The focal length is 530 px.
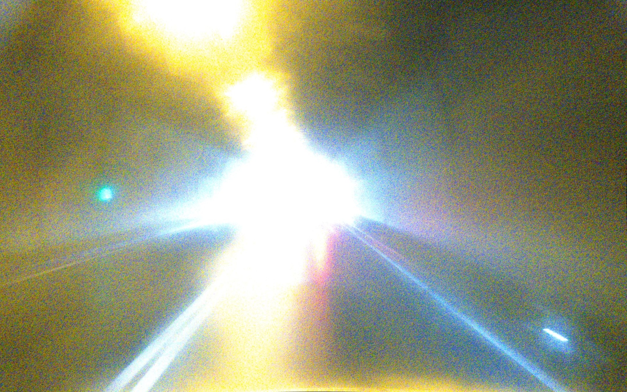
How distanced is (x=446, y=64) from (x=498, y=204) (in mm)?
3638

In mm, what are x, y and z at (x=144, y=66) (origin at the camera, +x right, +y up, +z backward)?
(-4888, 3394, -14820)

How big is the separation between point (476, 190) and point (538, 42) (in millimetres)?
4136

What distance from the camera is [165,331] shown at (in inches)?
246

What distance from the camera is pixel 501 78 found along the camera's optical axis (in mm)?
9801

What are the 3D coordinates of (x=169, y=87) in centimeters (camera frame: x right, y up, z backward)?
(-478, 322, -1693)

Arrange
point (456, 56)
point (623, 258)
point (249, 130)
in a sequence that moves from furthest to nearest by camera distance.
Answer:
point (249, 130) → point (456, 56) → point (623, 258)

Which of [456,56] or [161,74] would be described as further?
[161,74]

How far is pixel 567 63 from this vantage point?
749 cm

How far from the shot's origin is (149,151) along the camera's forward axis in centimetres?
2217

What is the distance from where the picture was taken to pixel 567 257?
7561mm

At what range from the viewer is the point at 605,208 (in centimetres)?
671

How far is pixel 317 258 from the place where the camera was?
2524cm

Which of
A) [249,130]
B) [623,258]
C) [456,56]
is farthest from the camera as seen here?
[249,130]

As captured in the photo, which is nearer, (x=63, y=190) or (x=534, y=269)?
(x=534, y=269)

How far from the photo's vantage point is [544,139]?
8.52 meters

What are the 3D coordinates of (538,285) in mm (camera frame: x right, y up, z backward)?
(3256, -1309, -7805)

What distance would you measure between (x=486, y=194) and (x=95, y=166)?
1204 cm

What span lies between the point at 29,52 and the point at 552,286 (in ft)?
37.8

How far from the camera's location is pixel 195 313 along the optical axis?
6697 millimetres

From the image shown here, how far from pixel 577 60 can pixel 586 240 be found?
2.34 metres

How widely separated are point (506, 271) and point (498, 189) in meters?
1.95

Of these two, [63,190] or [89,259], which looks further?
[63,190]
